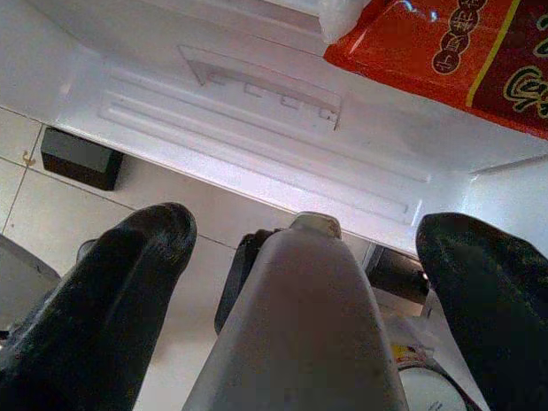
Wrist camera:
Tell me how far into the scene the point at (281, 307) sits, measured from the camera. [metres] Somewhere near 0.094 metres.
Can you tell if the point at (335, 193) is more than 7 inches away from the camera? yes
